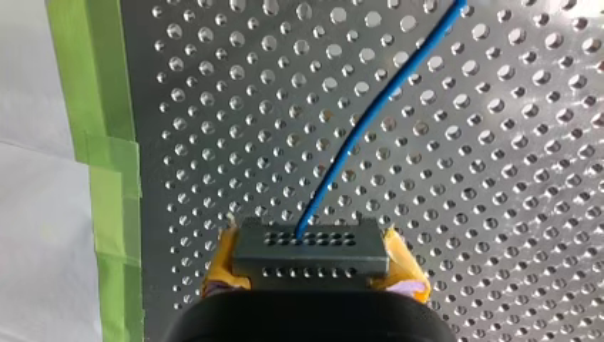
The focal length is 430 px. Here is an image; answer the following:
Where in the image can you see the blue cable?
(371, 113)

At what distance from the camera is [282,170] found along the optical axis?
301 mm

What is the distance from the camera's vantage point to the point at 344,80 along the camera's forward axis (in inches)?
10.46

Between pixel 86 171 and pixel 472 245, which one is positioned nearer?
pixel 472 245

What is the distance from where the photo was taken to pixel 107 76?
0.29m

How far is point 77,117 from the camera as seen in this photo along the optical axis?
30.7 cm

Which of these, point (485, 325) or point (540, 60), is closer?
point (540, 60)

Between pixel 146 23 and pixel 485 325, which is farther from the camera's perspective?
pixel 485 325

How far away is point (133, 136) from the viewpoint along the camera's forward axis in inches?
12.07

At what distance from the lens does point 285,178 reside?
0.30 metres

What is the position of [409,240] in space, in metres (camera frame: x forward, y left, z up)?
(0.312, -0.077, -0.041)

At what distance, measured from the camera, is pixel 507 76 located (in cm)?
25.2

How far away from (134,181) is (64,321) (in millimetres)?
195

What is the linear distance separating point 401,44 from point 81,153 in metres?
0.24

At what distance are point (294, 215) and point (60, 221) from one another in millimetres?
199

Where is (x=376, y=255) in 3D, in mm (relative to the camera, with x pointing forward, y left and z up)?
(112, -19, -19)

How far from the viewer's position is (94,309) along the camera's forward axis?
40.1cm

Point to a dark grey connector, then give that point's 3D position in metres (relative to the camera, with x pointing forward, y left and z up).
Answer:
[309, 241], at (0.119, -0.002, -0.016)

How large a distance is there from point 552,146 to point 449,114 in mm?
68
